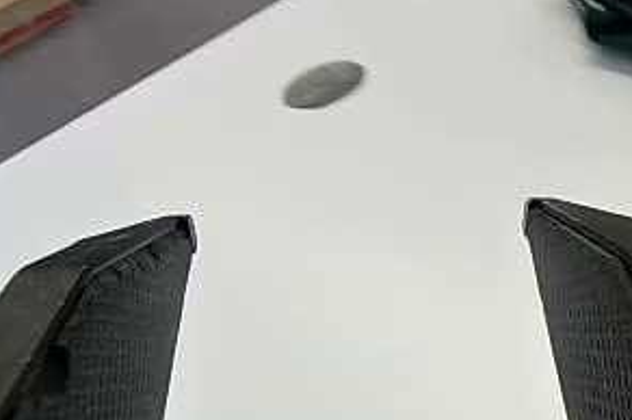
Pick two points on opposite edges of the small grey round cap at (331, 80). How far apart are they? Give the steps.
Actual size ~ 5.7 cm
Opposite edges: (285, 101), (364, 67)
Size in the image = sqrt((364 - 285)**2 + (101 - 67)**2) = 86 px
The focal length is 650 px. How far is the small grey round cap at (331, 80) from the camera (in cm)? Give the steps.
Depth = focal length * actual size / size in the image = 650 * 5.7 / 86 = 43.1 cm
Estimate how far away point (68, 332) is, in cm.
6.5
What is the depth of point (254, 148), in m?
0.39
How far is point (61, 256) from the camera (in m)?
0.08
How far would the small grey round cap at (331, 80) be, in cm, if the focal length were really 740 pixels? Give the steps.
Depth = focal length * actual size / size in the image = 740 * 5.7 / 86 = 49.0 cm
